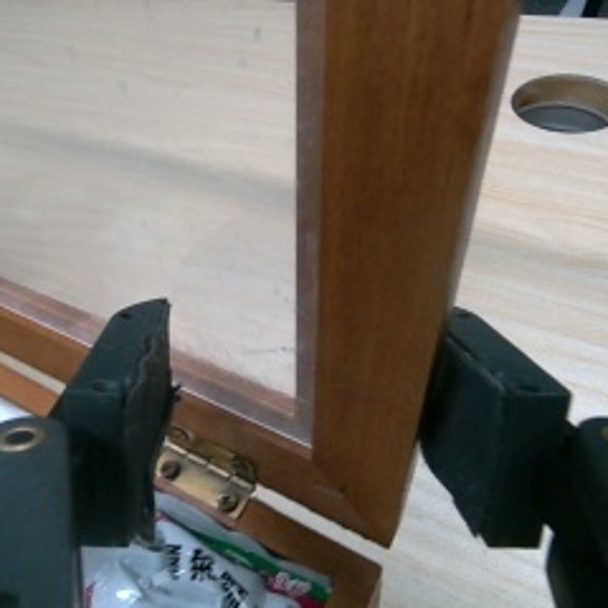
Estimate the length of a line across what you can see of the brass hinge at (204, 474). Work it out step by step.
True span ≈ 1.3 cm
Edges: (193, 497), (218, 447)
Apparent span = √((218 − 193)² + (497 − 447)²) = 56 px
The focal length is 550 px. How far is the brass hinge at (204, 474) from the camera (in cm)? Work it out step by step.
Distance from the camera = focal length × true span / apparent span = 550 × 1.3 / 56 = 12.8 cm
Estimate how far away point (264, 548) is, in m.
0.113
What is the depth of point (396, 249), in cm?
6.2
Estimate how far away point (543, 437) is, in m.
0.068
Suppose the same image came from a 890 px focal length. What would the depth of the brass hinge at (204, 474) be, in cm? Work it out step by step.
Distance from the camera = focal length × true span / apparent span = 890 × 1.3 / 56 = 20.7 cm
